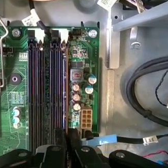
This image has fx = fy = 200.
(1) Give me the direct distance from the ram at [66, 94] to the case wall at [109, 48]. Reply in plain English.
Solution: ~64 millimeters
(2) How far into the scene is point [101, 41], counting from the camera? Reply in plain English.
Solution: It's about 206 millimeters away.
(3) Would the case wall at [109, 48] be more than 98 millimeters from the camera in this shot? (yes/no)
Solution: yes
